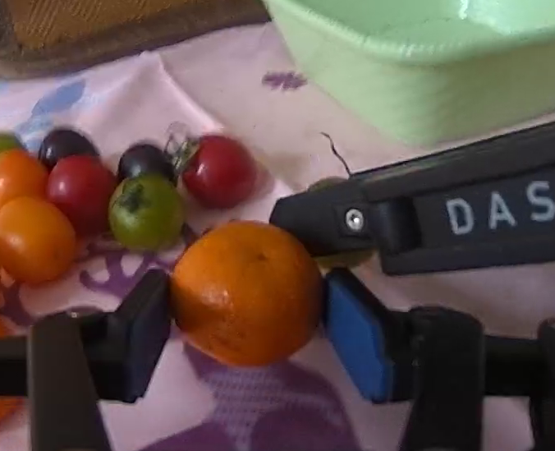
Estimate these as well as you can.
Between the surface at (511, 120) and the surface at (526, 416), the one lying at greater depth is the surface at (511, 120).
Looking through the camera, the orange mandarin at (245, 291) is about 5.5 inches away.
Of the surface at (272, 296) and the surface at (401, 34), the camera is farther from the surface at (401, 34).
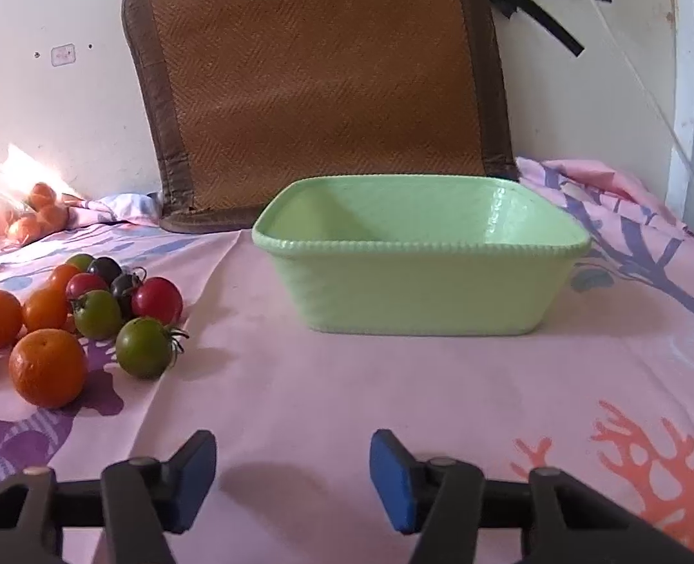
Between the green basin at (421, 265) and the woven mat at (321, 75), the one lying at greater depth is the woven mat.
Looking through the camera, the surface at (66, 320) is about 10.0 inches away.
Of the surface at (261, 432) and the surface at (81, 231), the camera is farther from the surface at (81, 231).
